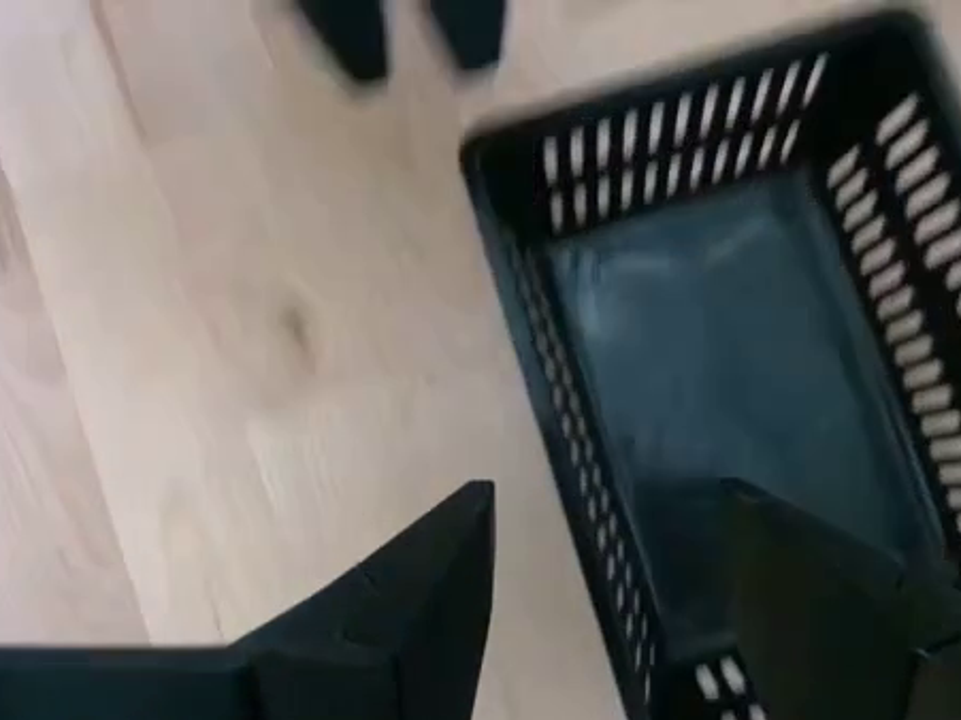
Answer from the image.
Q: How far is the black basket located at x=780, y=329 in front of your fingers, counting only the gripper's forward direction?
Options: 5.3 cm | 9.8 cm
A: 9.8 cm
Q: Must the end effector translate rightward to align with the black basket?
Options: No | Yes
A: Yes
